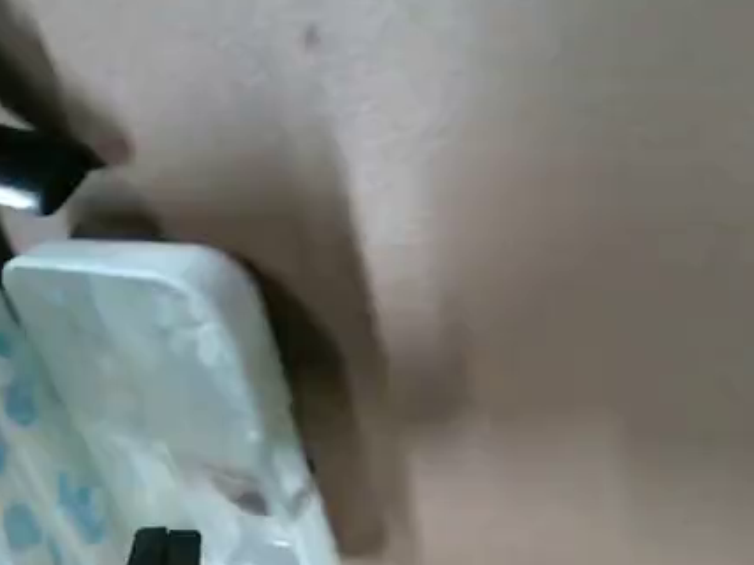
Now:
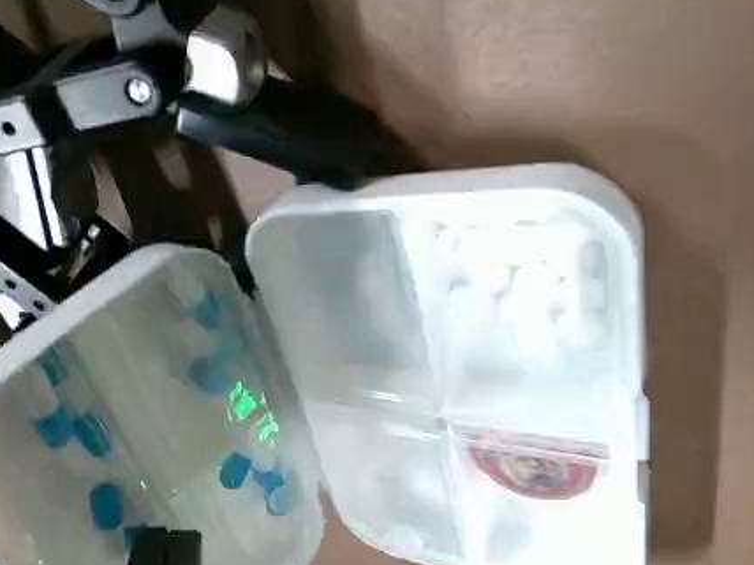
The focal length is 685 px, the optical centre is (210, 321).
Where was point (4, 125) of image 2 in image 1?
out of view
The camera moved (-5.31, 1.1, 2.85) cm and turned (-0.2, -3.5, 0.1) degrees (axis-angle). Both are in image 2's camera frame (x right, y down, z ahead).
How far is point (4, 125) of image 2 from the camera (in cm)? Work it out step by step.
Match in image 1: out of view, so can't triangulate
Depth ≈ 14.5 cm
